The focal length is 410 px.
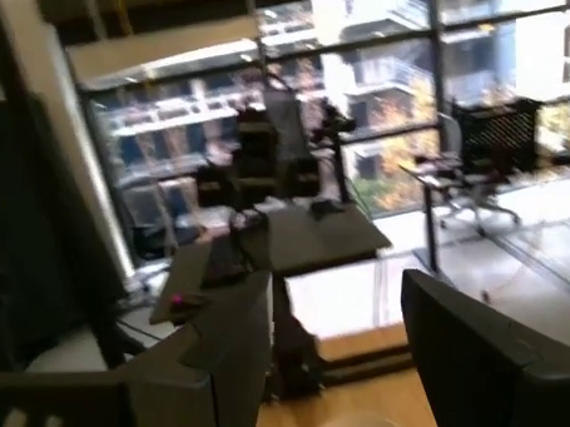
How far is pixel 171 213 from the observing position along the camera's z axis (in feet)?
12.398

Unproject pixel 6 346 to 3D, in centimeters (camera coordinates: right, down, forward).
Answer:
(-64.1, 30.6, 95.5)

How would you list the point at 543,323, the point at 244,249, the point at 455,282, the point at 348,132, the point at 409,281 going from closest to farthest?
the point at 409,281 → the point at 244,249 → the point at 348,132 → the point at 543,323 → the point at 455,282

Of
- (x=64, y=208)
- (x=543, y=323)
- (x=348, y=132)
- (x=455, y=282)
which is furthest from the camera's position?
(x=455, y=282)

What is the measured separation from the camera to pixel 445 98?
12.911ft

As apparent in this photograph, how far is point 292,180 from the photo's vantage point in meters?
0.608

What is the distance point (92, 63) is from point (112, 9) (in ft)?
1.627

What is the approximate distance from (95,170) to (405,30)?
308.9cm

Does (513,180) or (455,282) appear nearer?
(513,180)

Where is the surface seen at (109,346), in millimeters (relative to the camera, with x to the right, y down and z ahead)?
(-366, 277, 860)

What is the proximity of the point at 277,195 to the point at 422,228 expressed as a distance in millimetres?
3623

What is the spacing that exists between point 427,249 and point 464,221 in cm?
108.5

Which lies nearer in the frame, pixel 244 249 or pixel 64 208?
pixel 64 208

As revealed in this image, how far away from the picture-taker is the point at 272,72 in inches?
151.17

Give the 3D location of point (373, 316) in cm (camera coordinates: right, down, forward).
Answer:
(63.2, 72.7, 285.0)

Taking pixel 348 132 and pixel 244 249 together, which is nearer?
pixel 244 249

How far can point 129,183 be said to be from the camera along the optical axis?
3.775 m

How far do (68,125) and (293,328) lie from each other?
319.8 centimetres

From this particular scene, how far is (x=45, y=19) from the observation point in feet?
11.268

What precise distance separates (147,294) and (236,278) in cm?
236.4

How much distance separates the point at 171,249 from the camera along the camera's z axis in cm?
384.1

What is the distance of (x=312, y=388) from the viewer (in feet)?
3.043

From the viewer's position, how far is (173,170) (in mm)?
3791
